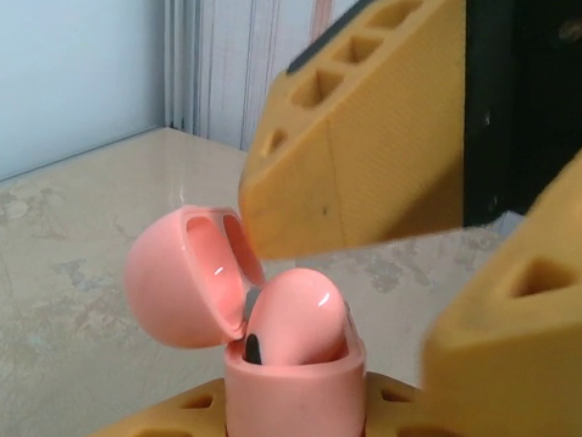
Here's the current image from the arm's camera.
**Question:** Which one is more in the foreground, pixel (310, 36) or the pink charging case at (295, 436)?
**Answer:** pink charging case at (295, 436)

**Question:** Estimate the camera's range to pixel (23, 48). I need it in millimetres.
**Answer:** 650

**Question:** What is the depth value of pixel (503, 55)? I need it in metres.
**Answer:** 0.108

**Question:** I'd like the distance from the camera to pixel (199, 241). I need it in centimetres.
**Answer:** 7.8

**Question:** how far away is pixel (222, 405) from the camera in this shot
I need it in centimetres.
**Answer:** 7.6

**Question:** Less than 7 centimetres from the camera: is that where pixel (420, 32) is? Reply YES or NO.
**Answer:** NO.

